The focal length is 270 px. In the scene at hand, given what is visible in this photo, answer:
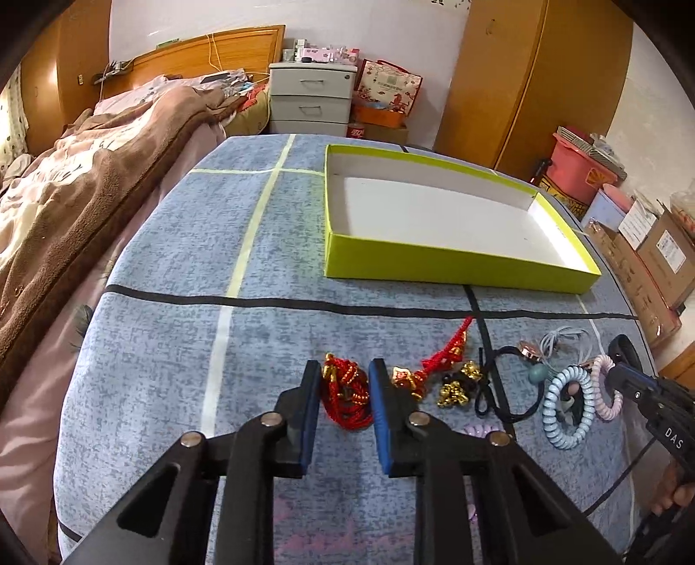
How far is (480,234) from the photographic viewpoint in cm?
22.1

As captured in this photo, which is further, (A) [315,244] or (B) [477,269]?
(A) [315,244]

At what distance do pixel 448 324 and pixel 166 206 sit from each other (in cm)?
24.7

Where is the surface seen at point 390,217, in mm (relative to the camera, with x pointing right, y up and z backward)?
(39, 68, -214)

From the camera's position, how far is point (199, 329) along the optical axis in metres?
0.130

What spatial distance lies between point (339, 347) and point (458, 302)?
8.7cm

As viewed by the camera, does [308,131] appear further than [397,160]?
Yes

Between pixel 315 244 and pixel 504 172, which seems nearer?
pixel 315 244

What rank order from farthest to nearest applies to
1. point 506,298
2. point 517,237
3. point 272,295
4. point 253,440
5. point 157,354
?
point 517,237 → point 506,298 → point 272,295 → point 157,354 → point 253,440

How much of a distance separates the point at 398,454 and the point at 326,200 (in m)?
0.146

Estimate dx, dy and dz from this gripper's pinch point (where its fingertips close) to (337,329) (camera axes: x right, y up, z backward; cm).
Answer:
(-0.3, 1.9, -1.2)

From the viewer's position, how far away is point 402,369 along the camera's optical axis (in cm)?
13.2

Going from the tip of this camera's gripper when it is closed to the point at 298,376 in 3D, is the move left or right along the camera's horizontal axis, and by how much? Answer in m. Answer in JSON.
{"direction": "left", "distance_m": 0.021}

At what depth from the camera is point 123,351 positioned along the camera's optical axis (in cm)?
10.9

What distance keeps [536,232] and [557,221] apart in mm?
36

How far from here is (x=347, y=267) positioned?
0.158 m

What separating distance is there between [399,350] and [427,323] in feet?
0.087

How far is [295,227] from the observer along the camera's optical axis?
192mm

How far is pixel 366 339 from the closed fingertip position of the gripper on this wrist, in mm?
21

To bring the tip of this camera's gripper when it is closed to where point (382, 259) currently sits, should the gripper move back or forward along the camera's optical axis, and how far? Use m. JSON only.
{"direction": "forward", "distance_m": 0.022}

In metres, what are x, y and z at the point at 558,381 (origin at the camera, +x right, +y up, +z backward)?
(0.133, -0.051, -0.120)

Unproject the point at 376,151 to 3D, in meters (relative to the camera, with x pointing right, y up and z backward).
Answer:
(0.034, 0.148, -0.237)

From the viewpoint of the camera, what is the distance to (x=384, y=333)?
14.5 centimetres

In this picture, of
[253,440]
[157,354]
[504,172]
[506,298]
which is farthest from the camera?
[504,172]

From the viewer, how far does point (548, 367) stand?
0.134 meters

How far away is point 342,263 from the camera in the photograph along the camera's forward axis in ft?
0.509

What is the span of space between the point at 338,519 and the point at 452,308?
13.8 centimetres
